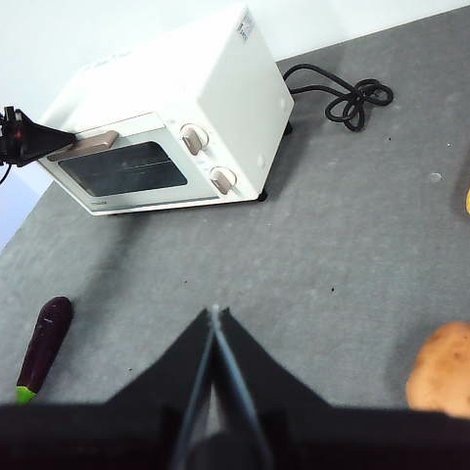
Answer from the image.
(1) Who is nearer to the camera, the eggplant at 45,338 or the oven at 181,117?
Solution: oven
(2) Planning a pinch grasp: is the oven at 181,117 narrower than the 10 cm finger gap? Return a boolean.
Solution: False
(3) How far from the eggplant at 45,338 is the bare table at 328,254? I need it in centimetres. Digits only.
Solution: 42.6
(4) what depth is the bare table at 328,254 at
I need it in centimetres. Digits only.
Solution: 52.5
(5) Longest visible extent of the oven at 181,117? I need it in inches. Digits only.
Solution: 16.4
